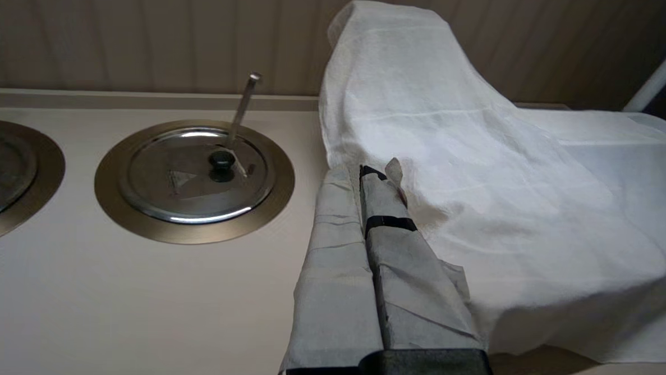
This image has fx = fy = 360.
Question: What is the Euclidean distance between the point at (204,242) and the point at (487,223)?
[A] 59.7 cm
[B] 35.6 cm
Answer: [B]

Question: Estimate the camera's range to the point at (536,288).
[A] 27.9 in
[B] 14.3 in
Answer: [B]

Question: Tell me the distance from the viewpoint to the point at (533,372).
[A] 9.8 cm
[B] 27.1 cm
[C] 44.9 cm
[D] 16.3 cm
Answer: [C]

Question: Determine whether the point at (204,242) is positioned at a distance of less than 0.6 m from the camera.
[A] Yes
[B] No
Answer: [A]

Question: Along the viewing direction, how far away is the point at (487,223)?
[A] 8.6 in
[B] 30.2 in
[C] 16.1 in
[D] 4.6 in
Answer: [C]

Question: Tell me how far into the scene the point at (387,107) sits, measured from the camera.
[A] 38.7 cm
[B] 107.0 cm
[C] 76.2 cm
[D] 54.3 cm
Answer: [D]

